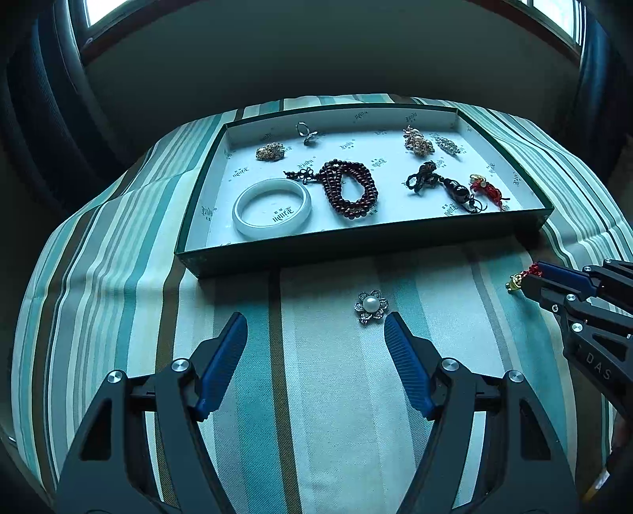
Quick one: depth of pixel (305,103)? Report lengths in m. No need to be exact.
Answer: 0.37 metres
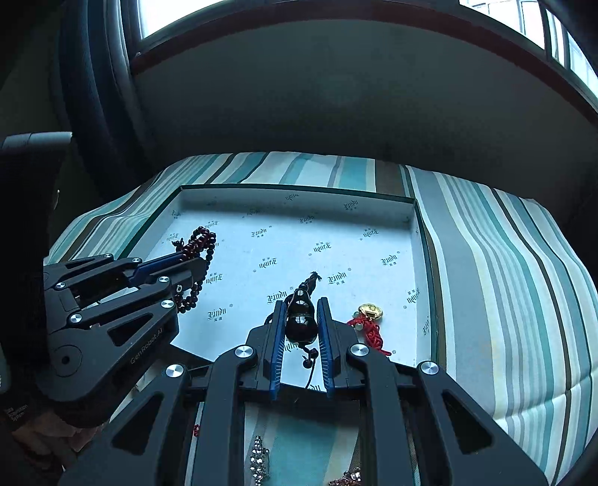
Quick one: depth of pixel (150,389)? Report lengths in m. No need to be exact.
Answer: 0.05 metres
